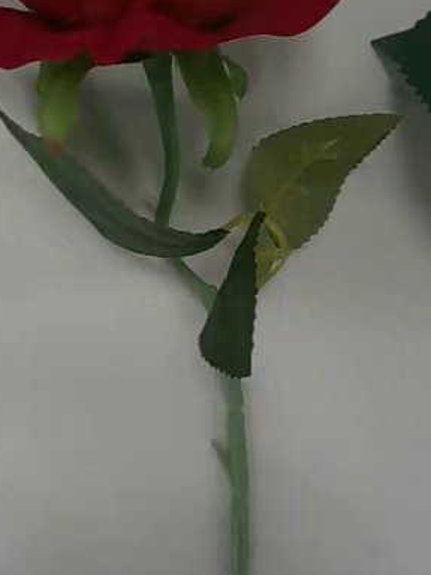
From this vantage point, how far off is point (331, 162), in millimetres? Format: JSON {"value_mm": 171}
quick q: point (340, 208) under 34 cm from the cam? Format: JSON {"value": true}
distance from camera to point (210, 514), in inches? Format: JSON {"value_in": 8.3}
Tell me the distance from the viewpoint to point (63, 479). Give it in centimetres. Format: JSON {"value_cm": 20.1}
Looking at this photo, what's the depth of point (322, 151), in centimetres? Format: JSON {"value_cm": 16.9}
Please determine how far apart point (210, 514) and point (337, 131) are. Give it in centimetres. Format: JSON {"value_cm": 13.7}
